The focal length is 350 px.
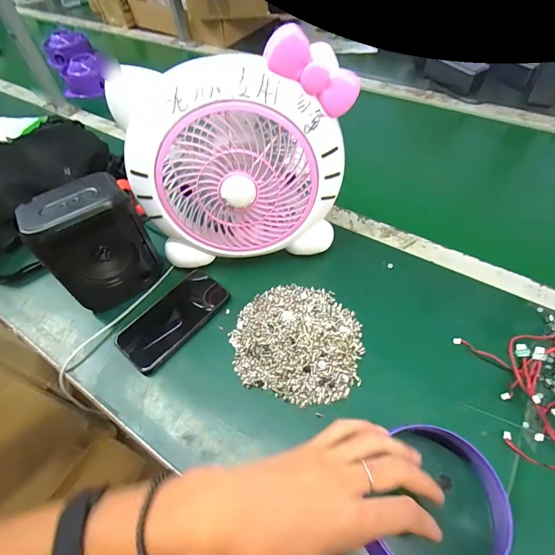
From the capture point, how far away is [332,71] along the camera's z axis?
1.138 feet

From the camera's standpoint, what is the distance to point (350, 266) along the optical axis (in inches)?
19.56

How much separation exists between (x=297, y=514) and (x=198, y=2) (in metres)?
1.030

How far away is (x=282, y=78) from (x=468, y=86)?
54.9 centimetres

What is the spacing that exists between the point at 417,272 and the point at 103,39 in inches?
47.95

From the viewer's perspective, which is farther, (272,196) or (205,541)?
(272,196)

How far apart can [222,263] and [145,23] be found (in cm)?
93.2

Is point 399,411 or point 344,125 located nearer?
point 399,411

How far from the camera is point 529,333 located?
1.328 feet

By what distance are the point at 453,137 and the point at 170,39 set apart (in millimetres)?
834

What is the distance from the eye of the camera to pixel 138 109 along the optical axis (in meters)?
0.356

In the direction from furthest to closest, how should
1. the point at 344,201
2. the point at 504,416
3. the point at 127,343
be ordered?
the point at 344,201
the point at 127,343
the point at 504,416

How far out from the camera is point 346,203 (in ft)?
4.000

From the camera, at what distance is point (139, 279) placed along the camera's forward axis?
0.470 meters

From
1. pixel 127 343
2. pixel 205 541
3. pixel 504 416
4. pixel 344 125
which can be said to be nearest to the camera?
pixel 205 541

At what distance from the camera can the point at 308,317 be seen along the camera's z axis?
423 millimetres

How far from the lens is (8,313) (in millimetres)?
469

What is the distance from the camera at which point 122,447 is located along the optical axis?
59.4cm

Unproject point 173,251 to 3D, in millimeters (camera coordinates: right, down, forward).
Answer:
(-146, -37, 482)

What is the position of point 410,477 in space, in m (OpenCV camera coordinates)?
(0.095, 0.143, 0.247)

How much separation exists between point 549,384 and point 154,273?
0.490 metres

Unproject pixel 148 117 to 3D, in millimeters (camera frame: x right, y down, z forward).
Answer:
(-133, -165, 355)

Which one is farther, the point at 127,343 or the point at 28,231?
the point at 127,343
